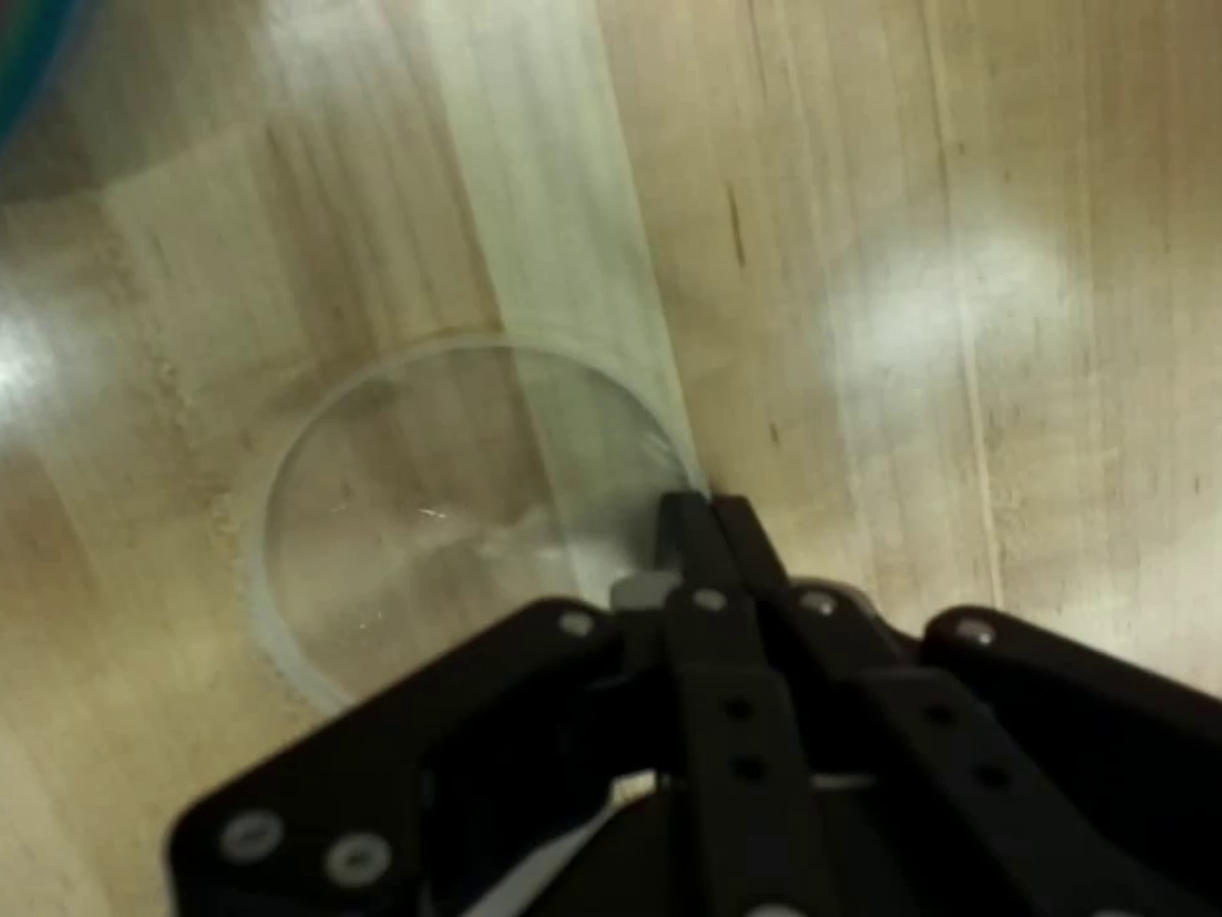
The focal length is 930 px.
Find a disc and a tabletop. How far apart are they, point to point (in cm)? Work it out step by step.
Disc: pixel (455, 535), depth ~ 17.1 cm
Tabletop: pixel (849, 419), depth ~ 17.1 cm
Difference across the image ~ 7.5 cm
Depth difference = 17.1 - 17.1 = 0.0 cm
Total distance = sqrt(difference across the image**2 + depth difference**2) = sqrt(7.5**2 + 0.0**2) = 7.5 cm
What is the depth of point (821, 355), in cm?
16.7
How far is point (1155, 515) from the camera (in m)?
0.185
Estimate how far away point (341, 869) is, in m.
0.084
